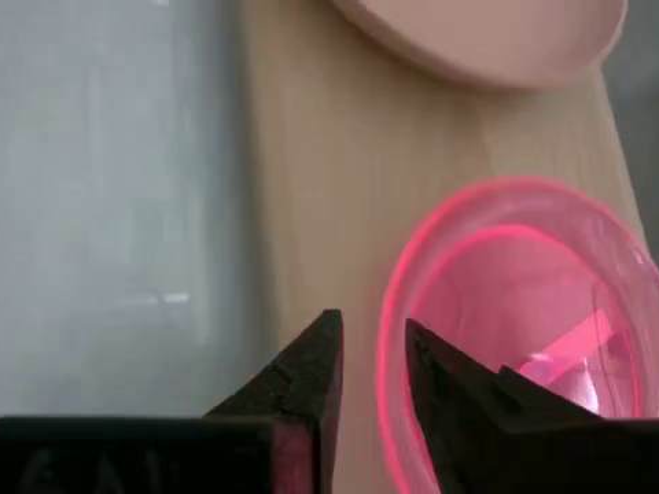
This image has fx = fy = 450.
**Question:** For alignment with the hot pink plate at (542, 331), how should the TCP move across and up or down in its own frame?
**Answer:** 0.077 metres to the right, 0.038 metres down

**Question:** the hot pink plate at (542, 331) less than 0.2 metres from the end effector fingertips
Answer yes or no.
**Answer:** Yes

